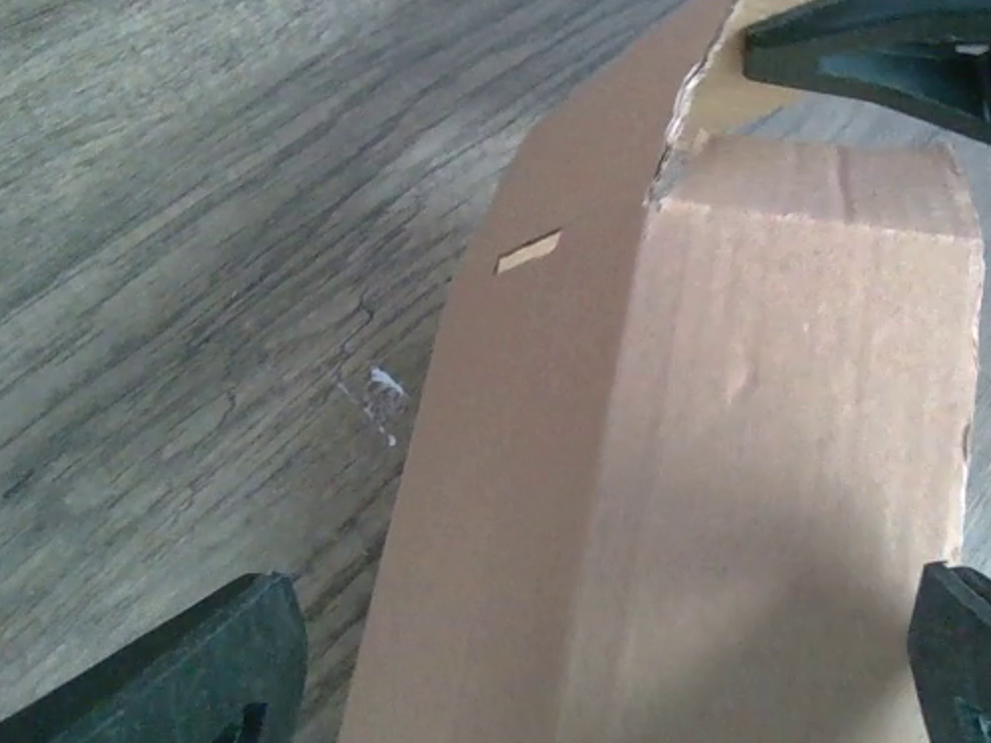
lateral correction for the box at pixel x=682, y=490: Right
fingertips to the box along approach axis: 0.7 in
